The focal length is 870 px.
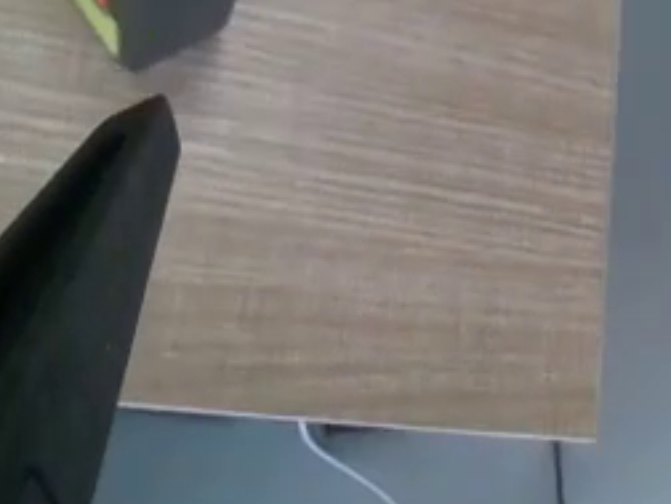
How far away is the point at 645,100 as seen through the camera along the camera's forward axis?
119.9 centimetres

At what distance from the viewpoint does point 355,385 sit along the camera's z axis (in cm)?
28.8

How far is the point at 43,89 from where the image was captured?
0.886 ft

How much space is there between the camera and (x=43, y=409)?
8.7 centimetres

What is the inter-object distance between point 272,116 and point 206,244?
0.047 metres

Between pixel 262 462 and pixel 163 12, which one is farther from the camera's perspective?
pixel 262 462

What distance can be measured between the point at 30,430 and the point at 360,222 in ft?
0.698

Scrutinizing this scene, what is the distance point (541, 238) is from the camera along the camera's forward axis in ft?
1.015

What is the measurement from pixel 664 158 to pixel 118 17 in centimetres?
111.0

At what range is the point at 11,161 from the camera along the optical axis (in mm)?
267

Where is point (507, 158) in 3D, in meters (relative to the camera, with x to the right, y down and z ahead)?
(0.062, -0.034, 0.308)

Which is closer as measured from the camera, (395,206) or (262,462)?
(395,206)

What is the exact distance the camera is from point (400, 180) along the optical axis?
29.7 centimetres

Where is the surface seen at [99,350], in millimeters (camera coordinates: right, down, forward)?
(-25, 11, 102)

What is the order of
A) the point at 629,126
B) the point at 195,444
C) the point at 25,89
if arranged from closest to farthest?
the point at 25,89 → the point at 195,444 → the point at 629,126

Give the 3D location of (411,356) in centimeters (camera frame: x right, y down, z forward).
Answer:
(2.6, 3.4, 29.3)

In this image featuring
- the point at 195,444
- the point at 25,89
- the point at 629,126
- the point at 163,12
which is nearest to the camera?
the point at 163,12

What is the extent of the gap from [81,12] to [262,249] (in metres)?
0.092

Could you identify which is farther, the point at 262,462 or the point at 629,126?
the point at 629,126

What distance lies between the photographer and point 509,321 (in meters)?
0.303

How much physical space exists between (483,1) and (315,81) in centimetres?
7.2

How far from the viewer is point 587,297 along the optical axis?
1.022 ft

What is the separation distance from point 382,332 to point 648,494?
96.7 centimetres
